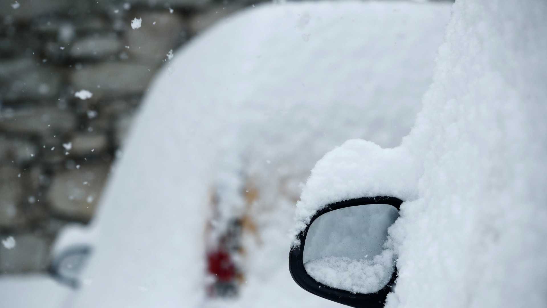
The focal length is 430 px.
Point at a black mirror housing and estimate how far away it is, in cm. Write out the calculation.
Pixel: (330, 290)
Edges: (329, 299), (356, 198)
Apparent size = sqrt((356 - 329)**2 + (299 - 198)**2) = 105 px
Real size ~ 15.4 cm
Depth = focal length * real size / apparent size = 430 * 15.4 / 105 = 63.1 cm
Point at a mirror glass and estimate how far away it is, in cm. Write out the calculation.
Pixel: (351, 248)
Edges: (312, 277), (397, 214)
Apparent size = sqrt((397 - 312)**2 + (277 - 214)**2) = 106 px
Real size ~ 15.6 cm
Depth = focal length * real size / apparent size = 430 * 15.6 / 106 = 63.3 cm
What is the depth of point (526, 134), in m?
0.405
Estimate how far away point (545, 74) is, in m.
0.410
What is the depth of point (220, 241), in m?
0.869
